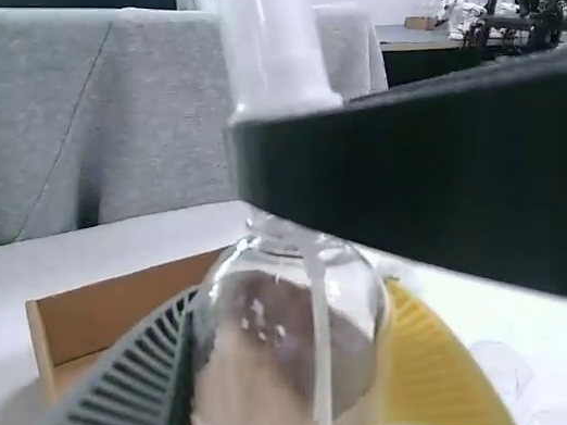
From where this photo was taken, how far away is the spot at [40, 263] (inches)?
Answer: 15.9 inches
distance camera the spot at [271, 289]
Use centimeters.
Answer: 9.8 centimeters
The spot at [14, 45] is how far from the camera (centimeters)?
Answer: 35.8 centimeters
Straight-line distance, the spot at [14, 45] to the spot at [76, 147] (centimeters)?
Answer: 9.2 centimeters
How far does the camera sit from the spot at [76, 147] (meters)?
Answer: 0.416 meters
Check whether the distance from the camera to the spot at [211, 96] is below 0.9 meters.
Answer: yes
